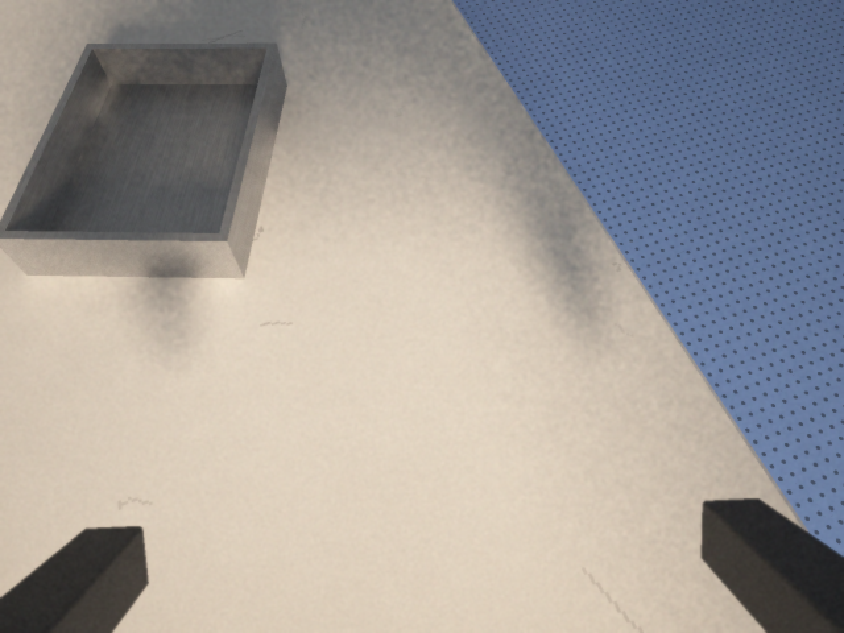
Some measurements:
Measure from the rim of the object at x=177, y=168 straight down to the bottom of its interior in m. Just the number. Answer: 0.014
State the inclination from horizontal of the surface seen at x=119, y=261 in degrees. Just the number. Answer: 90
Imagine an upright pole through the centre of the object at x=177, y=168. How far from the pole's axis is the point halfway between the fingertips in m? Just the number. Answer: 0.146
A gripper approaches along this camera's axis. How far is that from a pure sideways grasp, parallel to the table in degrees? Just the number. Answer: 59
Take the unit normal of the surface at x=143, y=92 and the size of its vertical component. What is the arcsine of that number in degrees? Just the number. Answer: 90
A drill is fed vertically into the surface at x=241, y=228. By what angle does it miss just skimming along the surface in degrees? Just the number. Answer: 0
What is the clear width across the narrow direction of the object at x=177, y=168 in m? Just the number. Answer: 0.058
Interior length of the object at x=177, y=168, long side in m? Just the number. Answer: 0.076
